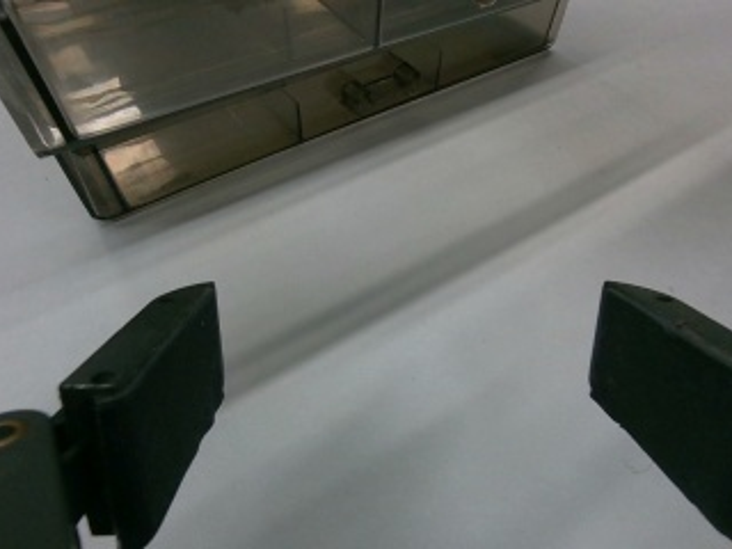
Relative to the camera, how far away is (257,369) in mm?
147

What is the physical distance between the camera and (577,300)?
16.5cm

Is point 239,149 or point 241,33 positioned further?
point 239,149

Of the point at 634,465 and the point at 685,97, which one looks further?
the point at 685,97

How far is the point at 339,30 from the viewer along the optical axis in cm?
17.3

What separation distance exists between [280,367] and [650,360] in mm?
102

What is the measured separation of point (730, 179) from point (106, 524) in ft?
0.79

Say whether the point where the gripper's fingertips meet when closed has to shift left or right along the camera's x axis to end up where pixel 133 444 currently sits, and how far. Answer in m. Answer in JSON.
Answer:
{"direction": "left", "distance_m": 0.040}

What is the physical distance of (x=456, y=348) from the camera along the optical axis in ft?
0.50

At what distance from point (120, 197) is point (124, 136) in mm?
27

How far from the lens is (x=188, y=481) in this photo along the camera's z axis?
0.418 feet

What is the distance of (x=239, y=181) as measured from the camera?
194mm

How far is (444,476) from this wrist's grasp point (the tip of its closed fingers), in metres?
0.05

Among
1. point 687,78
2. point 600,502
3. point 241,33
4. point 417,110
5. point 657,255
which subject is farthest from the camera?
point 687,78

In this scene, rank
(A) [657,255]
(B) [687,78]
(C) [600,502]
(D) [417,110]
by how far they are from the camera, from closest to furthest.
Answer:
(C) [600,502], (A) [657,255], (D) [417,110], (B) [687,78]

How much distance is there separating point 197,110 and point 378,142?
0.252 ft

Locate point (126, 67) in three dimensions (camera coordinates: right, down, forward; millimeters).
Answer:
(-69, -60, 143)

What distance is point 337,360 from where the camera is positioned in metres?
0.15

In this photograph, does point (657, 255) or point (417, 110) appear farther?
point (417, 110)

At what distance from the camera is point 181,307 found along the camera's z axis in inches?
3.27

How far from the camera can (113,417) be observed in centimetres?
6.2

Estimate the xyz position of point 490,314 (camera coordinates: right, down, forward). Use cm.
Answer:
(4.0, 1.3, 16.1)

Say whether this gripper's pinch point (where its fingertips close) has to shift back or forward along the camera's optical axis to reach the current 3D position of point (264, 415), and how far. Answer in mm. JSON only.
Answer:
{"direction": "forward", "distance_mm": 25}

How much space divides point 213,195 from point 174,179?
1.5 centimetres

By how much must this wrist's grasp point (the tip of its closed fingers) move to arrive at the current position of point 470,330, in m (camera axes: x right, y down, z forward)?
(0.023, 0.010, 0.043)

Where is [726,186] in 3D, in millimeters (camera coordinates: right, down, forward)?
(147, -36, 200)

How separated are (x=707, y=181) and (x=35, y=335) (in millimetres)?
253
